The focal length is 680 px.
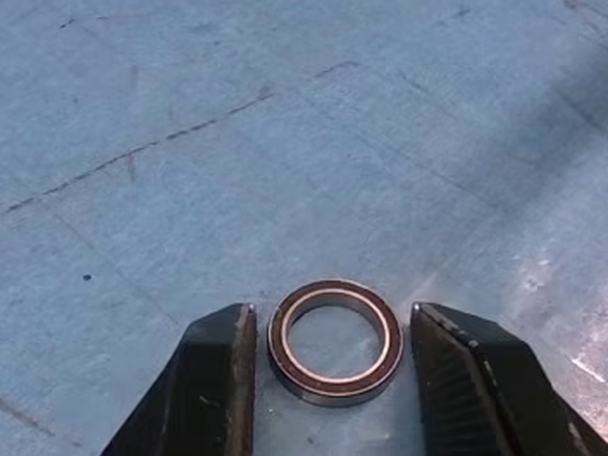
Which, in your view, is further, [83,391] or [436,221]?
[436,221]

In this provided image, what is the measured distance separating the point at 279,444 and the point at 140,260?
4.1 centimetres

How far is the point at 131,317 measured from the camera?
108 mm

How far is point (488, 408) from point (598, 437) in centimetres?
1.1

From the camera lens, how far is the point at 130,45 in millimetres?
156

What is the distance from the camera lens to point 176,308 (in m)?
0.109

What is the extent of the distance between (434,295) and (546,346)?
19 mm

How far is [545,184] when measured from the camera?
0.418ft

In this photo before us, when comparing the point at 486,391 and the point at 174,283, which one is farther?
the point at 174,283

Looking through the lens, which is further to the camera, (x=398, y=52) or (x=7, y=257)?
(x=398, y=52)

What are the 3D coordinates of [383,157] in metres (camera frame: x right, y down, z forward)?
(0.015, -0.013, 0.132)

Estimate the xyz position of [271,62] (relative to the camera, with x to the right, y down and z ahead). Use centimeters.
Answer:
(-0.7, -3.6, 15.1)

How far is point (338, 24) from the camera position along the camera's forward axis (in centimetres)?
16.0

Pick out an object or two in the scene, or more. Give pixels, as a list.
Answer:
- small bearing ring (335, 343)

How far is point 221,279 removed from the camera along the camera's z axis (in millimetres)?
113

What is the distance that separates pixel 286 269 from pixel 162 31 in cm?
7.5

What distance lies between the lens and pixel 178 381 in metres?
0.069

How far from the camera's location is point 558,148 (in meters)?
0.134
